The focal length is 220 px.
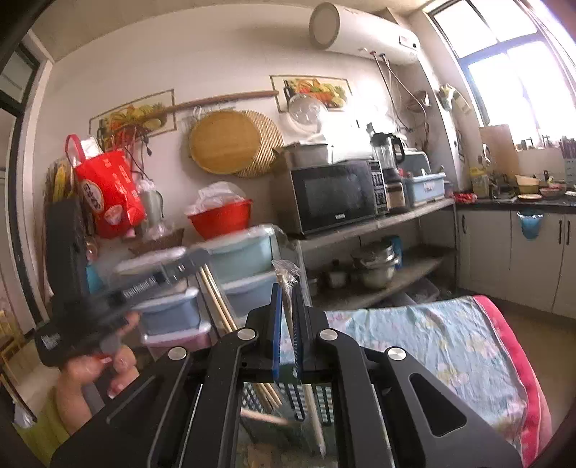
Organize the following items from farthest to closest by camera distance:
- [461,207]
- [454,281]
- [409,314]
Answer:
[454,281]
[461,207]
[409,314]

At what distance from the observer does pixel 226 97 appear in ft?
3.37

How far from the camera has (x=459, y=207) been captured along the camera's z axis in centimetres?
111.4

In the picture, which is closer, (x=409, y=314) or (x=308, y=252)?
(x=409, y=314)

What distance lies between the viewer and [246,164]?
107.2 centimetres

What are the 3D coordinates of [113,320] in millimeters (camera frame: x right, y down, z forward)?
(-109, 53, 100)

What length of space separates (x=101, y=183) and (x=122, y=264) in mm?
367

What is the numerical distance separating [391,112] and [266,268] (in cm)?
150.6

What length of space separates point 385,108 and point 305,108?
0.72m

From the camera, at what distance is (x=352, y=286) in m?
1.12

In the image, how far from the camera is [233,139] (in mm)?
1043

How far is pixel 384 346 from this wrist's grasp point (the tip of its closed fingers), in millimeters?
454

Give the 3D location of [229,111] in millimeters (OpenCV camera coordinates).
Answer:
(-307, -676, 1032)

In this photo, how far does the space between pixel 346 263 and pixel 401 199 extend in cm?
46.7

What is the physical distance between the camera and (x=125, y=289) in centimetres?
11.0

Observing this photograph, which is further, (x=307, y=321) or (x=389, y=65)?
(x=389, y=65)

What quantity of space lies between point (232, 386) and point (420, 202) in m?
1.35

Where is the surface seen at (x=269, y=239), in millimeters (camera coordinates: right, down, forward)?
(-65, 12, 859)

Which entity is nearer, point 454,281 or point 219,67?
point 219,67

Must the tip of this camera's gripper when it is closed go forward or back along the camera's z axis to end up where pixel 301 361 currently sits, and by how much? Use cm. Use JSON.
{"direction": "back", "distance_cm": 6.2}

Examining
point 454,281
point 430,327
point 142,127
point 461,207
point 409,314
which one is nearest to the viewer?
point 430,327

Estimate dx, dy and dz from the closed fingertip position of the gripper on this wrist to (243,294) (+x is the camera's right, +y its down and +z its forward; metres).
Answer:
(-0.163, 0.185, 0.687)

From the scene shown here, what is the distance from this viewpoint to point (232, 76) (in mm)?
1039

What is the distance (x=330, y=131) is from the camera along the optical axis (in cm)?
124.4

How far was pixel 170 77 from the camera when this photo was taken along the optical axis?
3.046ft

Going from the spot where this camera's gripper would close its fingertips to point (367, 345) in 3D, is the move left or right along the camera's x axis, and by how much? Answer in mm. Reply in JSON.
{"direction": "right", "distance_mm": 199}

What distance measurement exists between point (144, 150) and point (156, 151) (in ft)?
0.26
